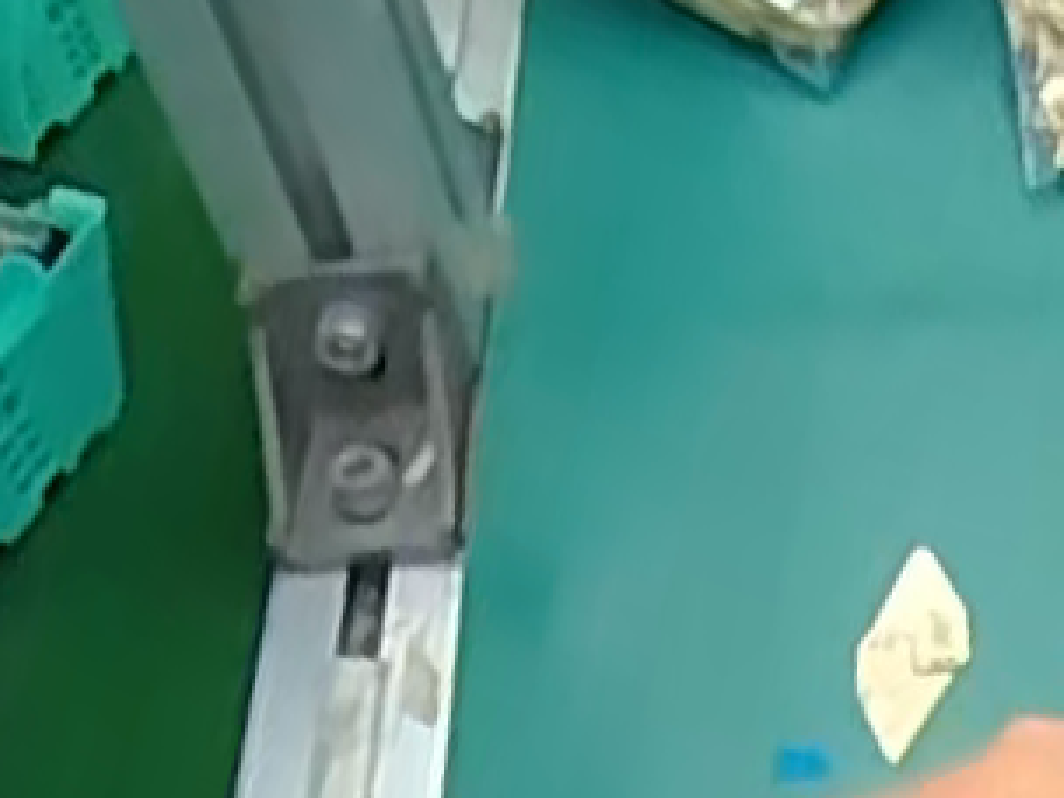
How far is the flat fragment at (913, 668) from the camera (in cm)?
42.6
